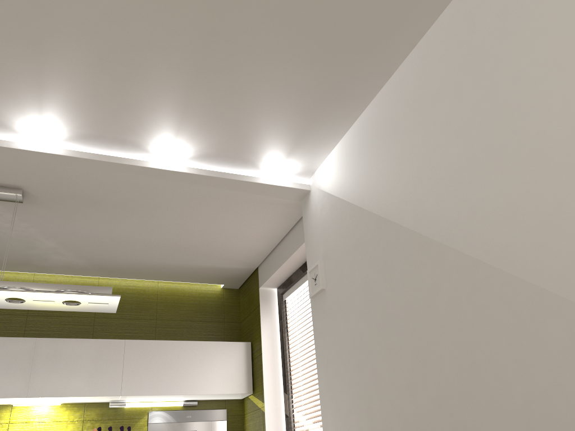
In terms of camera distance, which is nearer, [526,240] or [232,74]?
[526,240]

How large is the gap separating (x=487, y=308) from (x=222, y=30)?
61.1 inches

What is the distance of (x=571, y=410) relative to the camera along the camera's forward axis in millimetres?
1396

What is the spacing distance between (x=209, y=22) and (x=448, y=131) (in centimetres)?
110

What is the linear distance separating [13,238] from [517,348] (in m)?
3.39

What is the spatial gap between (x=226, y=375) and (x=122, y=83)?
2660 mm

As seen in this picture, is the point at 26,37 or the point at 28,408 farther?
the point at 28,408

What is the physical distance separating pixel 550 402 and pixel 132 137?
232 cm

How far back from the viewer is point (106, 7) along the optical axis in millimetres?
2017

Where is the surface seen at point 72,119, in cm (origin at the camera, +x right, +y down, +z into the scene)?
(-113, -51, 261)

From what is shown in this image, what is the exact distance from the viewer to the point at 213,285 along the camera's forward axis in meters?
4.84

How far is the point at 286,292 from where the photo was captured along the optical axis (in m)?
4.24

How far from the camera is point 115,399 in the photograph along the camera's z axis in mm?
3941

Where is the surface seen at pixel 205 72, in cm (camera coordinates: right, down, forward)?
(-39, -68, 238)

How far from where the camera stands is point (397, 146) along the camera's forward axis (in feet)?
7.77

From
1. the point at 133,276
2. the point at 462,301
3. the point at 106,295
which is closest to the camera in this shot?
the point at 462,301

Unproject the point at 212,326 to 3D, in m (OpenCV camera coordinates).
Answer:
(-0.70, 1.04, 4.65)

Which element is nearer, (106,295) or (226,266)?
(106,295)

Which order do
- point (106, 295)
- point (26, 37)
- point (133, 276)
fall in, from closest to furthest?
point (26, 37) → point (106, 295) → point (133, 276)

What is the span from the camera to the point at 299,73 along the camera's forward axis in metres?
2.43

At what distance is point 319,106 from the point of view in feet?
8.73

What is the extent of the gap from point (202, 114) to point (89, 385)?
7.76ft

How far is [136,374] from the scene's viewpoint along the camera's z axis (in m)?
3.91
